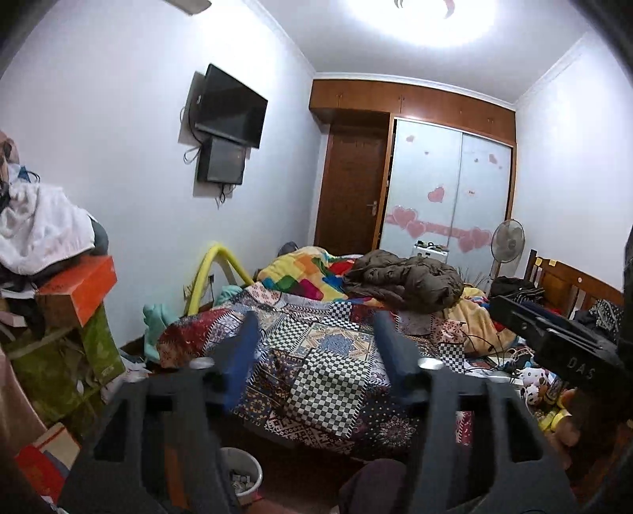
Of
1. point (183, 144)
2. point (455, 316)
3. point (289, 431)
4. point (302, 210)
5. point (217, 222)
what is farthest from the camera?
point (302, 210)

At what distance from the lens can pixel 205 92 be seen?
105.9cm

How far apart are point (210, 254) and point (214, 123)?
0.864 m

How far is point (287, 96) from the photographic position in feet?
6.716

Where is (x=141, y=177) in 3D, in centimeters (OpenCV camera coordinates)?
(-87.9, -38.7, 94.6)

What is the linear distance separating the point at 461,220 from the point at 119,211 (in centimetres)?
292.2

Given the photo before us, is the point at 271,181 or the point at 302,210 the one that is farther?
the point at 302,210

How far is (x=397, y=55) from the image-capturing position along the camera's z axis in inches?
67.09

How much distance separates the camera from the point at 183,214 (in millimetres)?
1302

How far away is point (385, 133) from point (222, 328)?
3136 millimetres

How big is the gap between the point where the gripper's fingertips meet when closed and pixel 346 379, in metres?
0.578

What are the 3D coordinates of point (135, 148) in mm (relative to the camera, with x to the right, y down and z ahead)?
(-880, -514, 851)

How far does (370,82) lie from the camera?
89.79 inches

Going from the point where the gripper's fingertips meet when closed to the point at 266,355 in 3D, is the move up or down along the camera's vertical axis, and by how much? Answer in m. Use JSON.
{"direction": "down", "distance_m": 0.261}

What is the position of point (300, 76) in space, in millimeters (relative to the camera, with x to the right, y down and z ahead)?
(-174, -1973, 2169)

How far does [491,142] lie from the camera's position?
2020mm

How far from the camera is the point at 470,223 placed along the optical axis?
2290 millimetres

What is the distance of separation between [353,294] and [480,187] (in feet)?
7.055

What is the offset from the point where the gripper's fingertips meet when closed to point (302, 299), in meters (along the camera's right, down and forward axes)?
(-0.064, 0.178, 1.003)

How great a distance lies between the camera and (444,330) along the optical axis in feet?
2.775

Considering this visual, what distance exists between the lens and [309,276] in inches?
48.67

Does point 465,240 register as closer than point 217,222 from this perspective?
No

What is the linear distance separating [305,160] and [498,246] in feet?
7.758

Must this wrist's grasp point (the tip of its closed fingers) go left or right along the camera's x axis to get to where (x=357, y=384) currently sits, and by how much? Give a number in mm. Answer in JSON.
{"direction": "right", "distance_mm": 113}

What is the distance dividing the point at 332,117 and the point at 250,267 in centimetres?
217.4

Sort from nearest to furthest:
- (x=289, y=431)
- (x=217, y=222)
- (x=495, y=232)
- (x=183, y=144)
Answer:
(x=289, y=431), (x=183, y=144), (x=217, y=222), (x=495, y=232)

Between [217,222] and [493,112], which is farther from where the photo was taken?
[493,112]
